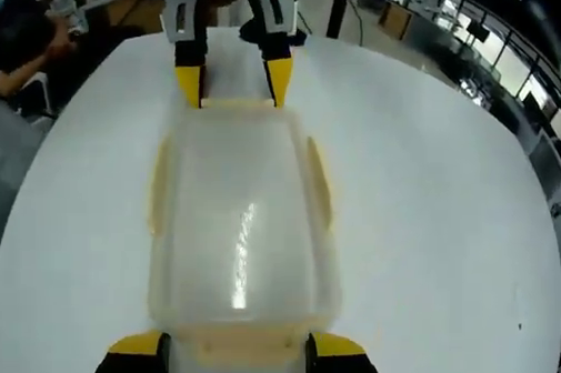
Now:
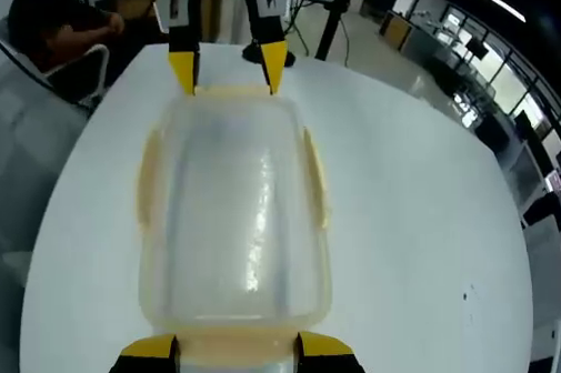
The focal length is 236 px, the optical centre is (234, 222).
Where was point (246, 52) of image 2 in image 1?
[244, 32]
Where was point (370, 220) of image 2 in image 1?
[435, 254]
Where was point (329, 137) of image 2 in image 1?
[369, 131]
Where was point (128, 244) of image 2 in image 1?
[81, 321]
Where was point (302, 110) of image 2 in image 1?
[327, 96]
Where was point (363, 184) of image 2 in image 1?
[422, 199]
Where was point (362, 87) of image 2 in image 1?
[389, 69]
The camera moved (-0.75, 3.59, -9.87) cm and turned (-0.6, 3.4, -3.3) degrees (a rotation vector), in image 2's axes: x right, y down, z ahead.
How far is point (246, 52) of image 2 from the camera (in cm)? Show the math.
In image 1: (244, 32)
Lens distortion: too large to triangulate
Depth ~ 36.6 cm
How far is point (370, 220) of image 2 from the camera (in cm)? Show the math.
In image 1: (435, 254)
Lens distortion: too large to triangulate
Depth ~ 24.8 cm
